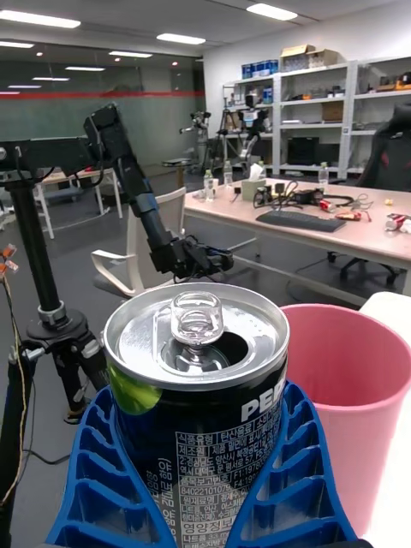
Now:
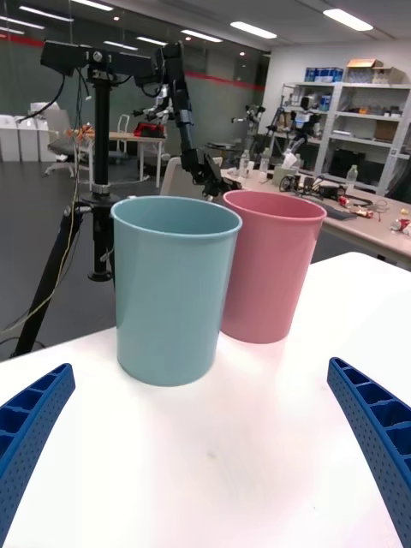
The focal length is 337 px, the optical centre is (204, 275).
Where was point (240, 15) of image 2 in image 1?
[165, 28]
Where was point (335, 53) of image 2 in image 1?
[266, 46]
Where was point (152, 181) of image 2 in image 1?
[115, 213]
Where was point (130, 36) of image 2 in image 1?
[58, 67]
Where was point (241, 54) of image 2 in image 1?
[174, 64]
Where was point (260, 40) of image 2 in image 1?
[190, 47]
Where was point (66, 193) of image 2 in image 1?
hidden
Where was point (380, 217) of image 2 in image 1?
[369, 216]
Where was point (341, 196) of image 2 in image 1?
[320, 200]
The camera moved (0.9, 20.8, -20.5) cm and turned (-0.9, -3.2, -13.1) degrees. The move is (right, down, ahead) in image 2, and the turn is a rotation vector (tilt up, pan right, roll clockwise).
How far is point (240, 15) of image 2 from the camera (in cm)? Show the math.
In image 1: (165, 28)
Lens distortion: small
Without the rotation = (165, 28) rotated by (0.9, 3.2, 13.1) degrees = (242, 20)
Disparity in y = 20 - 15 = 5 px, too small to triangulate
Estimated depth ≈ 608.3 cm
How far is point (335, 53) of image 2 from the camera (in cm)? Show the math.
In image 1: (266, 46)
Lens distortion: small
Without the rotation = (266, 46) rotated by (0.9, 3.2, 13.1) degrees = (339, 57)
Disparity in x = 339 - 335 = 4 px, too small to triangulate
Estimated depth ≈ 680.6 cm
